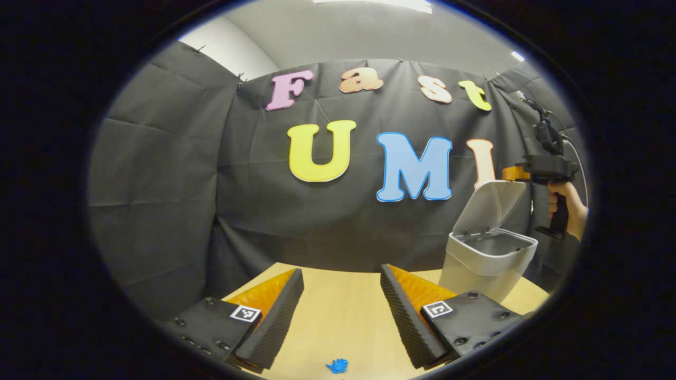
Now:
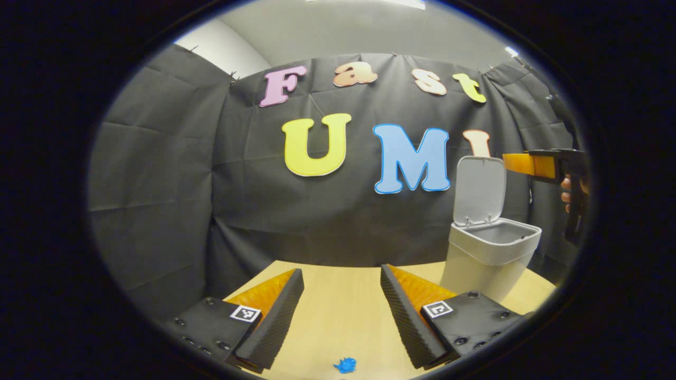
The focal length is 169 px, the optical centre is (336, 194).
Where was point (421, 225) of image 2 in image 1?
[421, 232]
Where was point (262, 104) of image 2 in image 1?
[268, 108]
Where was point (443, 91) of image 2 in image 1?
[449, 98]
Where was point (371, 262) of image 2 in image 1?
[370, 267]
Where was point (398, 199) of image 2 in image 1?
[399, 207]
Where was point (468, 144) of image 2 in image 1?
[471, 153]
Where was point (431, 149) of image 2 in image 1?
[434, 158]
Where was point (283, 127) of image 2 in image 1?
[288, 132]
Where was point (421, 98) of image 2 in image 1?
[426, 106]
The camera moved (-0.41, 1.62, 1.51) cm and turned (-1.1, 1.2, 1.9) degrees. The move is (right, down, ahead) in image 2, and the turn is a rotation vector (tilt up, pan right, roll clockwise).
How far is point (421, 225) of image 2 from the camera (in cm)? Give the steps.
Match in image 1: (421, 232)
Lens distortion: too large to triangulate
Depth ≈ 66.4 cm
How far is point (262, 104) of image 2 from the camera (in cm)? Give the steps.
Match in image 1: (268, 108)
Lens distortion: too large to triangulate
Depth ≈ 82.9 cm
